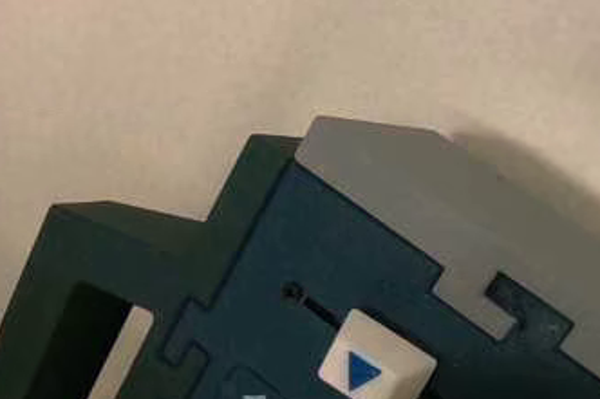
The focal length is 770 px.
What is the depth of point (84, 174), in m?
0.279
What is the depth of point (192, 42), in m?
0.252
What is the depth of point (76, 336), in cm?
19.2
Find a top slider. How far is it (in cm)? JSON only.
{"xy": [376, 361], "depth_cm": 13.6}
